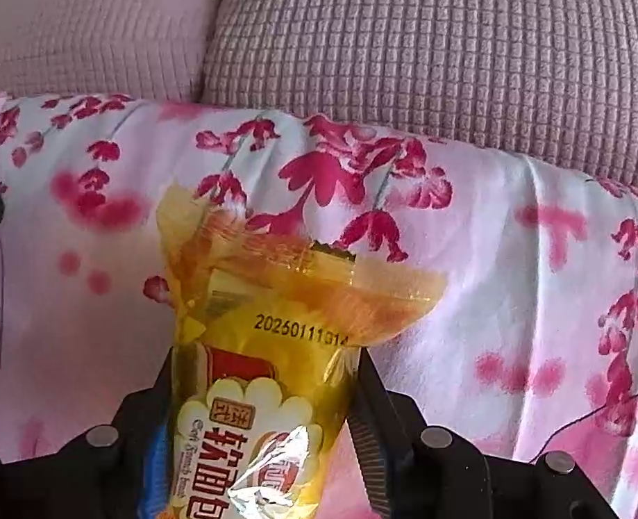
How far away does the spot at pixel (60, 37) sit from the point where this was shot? 193 millimeters
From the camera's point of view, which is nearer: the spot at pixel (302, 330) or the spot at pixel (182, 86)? The spot at pixel (302, 330)
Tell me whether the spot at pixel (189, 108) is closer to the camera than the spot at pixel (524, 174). No
